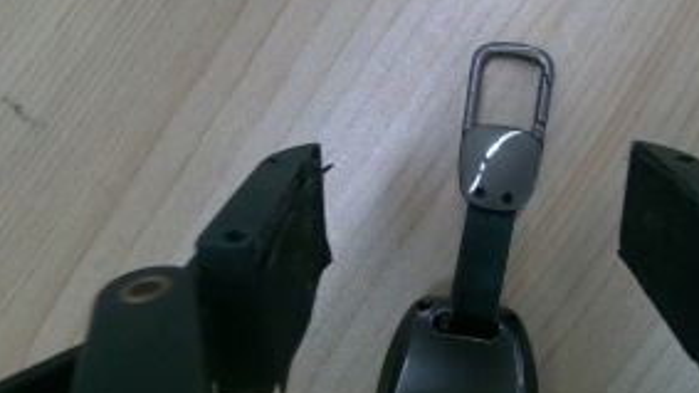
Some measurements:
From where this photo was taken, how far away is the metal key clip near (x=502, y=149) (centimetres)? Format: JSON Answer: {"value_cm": 13.3}
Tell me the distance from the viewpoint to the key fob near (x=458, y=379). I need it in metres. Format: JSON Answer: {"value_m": 0.127}
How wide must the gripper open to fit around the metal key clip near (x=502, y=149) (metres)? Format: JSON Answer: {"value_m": 0.020}
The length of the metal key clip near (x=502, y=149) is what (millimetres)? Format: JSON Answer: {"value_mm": 42}
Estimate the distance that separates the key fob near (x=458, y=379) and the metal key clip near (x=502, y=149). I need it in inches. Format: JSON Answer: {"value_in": 2.2}
